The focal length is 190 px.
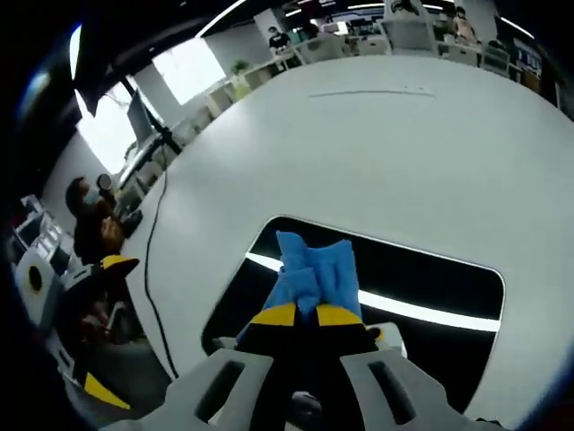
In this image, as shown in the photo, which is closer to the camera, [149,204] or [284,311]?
[284,311]

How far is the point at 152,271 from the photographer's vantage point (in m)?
0.24

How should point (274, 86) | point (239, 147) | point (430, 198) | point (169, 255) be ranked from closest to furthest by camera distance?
point (430, 198) < point (169, 255) < point (239, 147) < point (274, 86)

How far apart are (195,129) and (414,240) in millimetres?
4982

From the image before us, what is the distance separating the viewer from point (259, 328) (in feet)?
0.26

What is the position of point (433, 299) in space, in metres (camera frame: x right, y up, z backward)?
(0.095, -0.055, -0.097)

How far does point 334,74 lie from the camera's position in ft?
1.54

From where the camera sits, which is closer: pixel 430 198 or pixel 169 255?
pixel 430 198

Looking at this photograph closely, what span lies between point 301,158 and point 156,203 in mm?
404

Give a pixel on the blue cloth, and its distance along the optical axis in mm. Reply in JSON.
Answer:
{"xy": [314, 269], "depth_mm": 117}

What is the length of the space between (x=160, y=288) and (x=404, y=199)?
12.79 inches

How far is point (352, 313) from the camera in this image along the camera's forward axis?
9.0 cm

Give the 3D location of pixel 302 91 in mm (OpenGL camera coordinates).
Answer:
(18, 364, -443)

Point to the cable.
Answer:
[147, 259]

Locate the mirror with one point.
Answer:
[439, 269]

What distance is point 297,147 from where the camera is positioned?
0.26 m

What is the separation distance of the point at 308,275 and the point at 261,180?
0.17 m

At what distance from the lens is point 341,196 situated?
0.18m

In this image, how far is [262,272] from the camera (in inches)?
6.44

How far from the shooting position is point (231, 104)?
3.53m
